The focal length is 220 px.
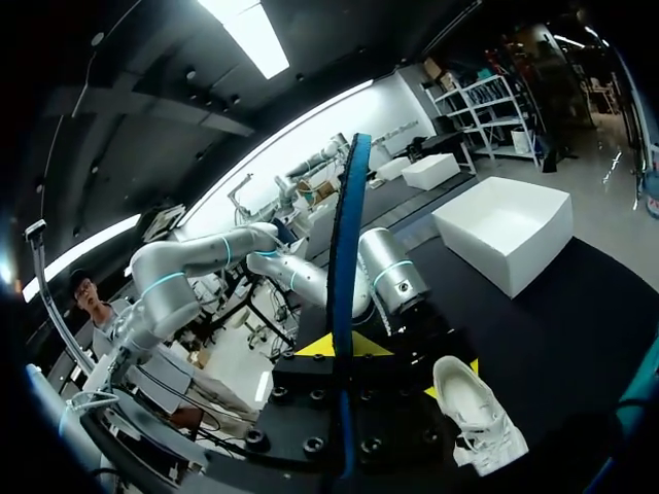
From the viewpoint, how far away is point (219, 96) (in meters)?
2.33

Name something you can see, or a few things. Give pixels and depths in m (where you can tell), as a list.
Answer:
- shoe (479, 413): 0.204 m
- insole (345, 237)

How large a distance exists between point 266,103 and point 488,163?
14.693 ft

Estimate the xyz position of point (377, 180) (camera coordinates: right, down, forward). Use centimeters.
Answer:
(35.8, -80.7, 228.8)

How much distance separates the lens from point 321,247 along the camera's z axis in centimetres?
157.7

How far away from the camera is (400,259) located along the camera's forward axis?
1.424 ft

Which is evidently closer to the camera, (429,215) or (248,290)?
(429,215)

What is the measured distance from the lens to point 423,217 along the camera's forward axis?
119.5cm

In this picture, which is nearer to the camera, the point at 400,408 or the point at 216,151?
the point at 400,408

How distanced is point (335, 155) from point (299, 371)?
1.58m

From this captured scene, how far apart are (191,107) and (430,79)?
4613mm

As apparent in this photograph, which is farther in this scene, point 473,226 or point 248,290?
point 248,290

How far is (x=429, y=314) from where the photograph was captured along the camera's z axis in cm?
37.2

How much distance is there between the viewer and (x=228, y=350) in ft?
9.20

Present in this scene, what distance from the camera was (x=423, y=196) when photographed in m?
1.29

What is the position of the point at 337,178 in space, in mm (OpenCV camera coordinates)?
(-155, -1479, 4099)

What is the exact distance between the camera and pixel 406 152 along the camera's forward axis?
342.9cm

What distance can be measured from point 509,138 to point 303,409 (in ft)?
14.85
